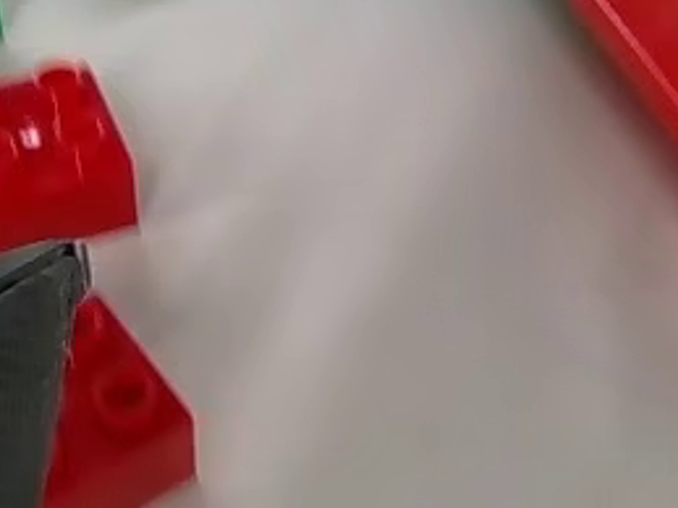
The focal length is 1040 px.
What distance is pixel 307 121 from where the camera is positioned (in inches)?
9.56

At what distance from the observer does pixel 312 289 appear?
21.0 centimetres

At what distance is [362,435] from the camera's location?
188mm

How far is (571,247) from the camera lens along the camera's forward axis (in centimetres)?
22.0

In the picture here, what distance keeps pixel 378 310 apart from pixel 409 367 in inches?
0.58

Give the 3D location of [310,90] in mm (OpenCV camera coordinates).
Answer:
(-7, -40, 251)

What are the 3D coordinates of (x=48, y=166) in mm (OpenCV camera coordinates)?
(-54, -17, 195)

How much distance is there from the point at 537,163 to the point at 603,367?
0.186 feet

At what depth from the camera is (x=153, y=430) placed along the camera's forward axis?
6.21 inches

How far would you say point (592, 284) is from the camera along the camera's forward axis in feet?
0.702

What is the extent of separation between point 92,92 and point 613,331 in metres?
0.115

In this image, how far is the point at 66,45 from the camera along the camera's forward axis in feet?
0.834

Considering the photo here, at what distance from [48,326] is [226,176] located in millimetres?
136

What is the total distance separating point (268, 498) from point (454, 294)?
58 millimetres

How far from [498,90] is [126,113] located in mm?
89

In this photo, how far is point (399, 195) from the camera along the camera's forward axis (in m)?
0.229

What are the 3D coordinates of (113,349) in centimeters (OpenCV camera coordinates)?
(-3.5, 1.5, 16.5)

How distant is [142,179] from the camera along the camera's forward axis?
0.753ft
